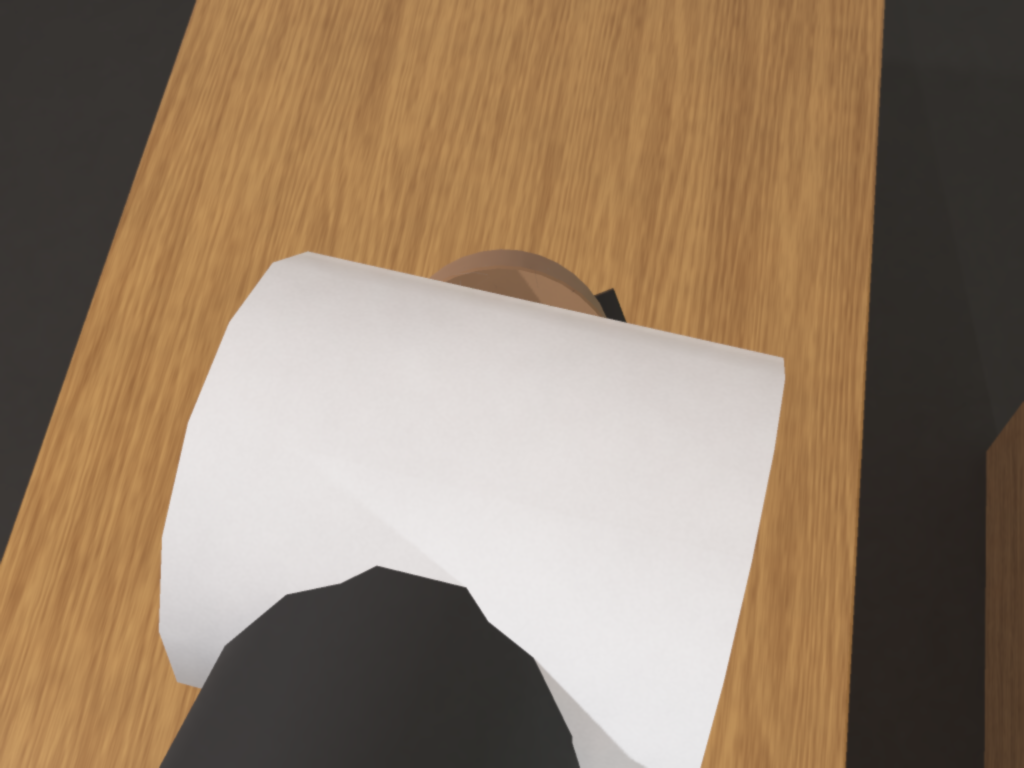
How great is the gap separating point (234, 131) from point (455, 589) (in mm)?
846

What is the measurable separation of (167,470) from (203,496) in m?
0.680

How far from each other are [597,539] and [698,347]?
0.054m

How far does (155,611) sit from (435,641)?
669 millimetres

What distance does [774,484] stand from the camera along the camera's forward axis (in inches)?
34.84

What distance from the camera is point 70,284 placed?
6.414 ft

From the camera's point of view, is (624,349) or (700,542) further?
(624,349)

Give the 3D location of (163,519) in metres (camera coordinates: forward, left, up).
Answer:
(0.883, 0.230, -0.089)

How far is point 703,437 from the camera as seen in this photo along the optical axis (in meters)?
0.239

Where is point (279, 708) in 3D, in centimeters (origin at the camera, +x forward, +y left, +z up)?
(22.6, 3.9, -5.5)

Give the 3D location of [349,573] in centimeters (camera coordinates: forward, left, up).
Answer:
(23.9, 2.9, -3.4)

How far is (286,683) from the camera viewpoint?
0.229 meters

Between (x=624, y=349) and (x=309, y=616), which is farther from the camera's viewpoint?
(x=624, y=349)

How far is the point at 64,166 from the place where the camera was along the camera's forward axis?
205.0cm

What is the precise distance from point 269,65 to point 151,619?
0.449m

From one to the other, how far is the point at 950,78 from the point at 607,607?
6.690 feet

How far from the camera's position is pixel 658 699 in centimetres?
23.4

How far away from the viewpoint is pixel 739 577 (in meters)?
0.229

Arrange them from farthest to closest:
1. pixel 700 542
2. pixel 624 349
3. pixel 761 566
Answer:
1. pixel 761 566
2. pixel 624 349
3. pixel 700 542

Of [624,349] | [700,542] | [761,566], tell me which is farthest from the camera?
[761,566]

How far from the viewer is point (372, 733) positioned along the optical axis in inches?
8.71

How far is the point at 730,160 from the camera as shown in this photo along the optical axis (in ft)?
3.287
